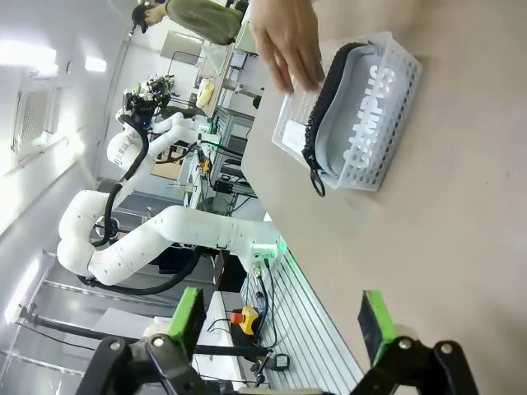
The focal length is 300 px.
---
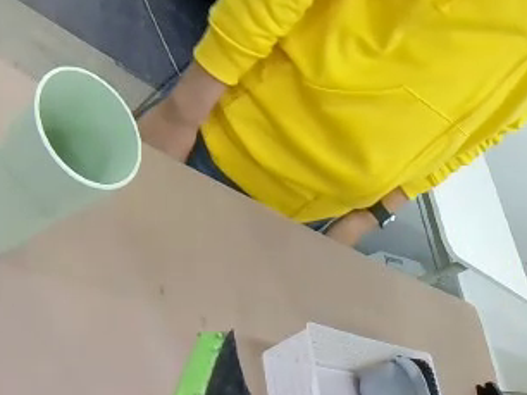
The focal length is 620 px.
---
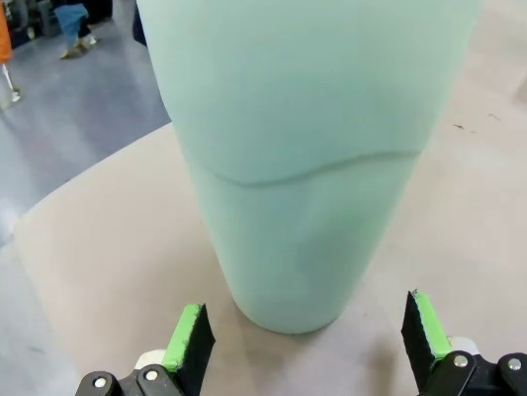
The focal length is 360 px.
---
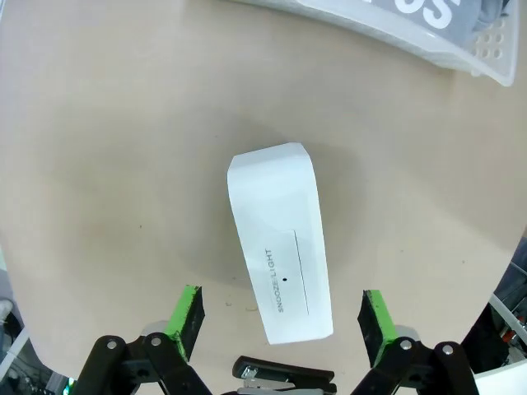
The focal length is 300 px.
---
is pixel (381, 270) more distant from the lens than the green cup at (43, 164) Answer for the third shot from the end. yes
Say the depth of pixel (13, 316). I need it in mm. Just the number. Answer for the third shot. 1130
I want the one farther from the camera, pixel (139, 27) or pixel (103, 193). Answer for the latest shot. pixel (103, 193)
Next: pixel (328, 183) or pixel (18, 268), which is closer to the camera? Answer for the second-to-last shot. pixel (328, 183)
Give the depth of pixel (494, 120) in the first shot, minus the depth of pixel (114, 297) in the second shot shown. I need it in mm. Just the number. -333
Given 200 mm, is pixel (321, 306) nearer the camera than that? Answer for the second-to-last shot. yes
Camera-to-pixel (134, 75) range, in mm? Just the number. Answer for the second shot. 2253
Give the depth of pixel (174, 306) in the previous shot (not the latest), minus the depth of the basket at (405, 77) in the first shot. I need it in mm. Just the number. -159
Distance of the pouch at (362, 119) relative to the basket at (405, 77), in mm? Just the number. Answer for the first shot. 84
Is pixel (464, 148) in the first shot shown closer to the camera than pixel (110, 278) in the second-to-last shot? no
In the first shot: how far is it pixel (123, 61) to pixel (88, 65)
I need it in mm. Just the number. 937
